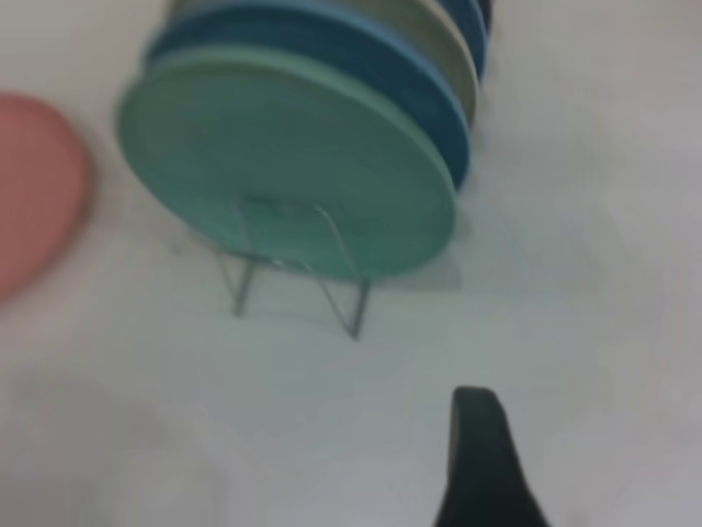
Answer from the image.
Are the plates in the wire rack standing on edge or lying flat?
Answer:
Standing on edge
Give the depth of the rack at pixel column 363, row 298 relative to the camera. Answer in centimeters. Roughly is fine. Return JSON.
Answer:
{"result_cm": 45}
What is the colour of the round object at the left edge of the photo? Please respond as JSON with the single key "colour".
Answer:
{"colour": "red"}
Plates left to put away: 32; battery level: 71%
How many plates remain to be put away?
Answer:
There are 32 plates left to put away.
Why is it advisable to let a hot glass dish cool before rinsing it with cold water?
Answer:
The sudden change in temperature may cause the glass to crack or shatter.
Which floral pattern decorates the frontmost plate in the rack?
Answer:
None; that plate is plain.
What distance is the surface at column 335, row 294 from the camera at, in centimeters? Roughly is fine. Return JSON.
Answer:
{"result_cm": 46}
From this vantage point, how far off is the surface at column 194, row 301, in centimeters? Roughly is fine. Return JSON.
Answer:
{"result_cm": 47}
